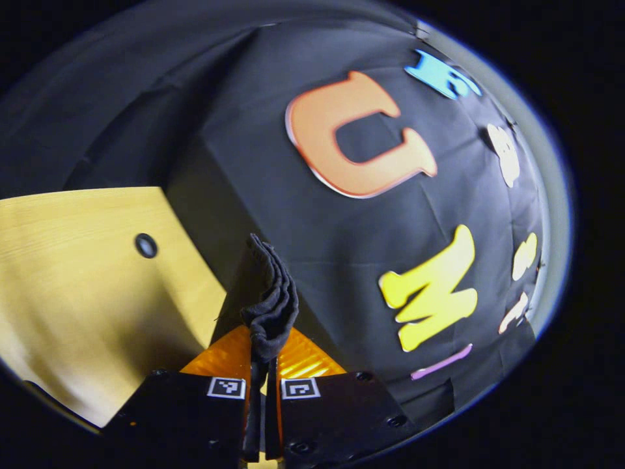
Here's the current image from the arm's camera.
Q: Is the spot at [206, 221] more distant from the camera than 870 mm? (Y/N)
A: N
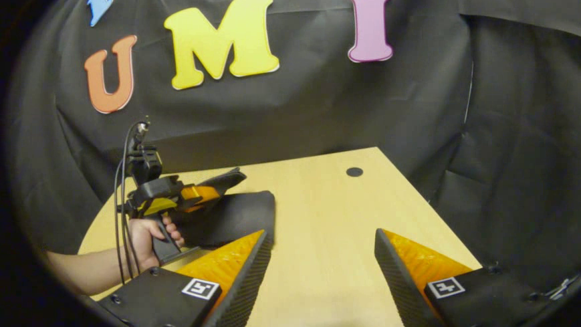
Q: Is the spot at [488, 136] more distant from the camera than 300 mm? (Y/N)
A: Y
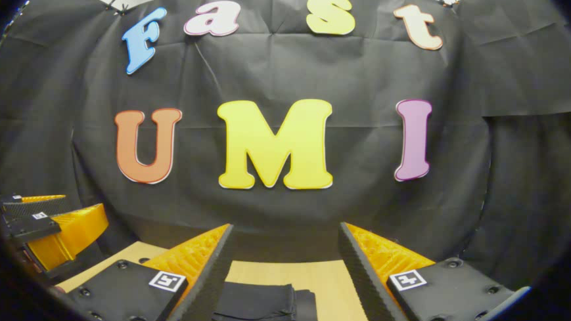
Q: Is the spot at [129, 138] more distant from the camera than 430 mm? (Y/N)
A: Y
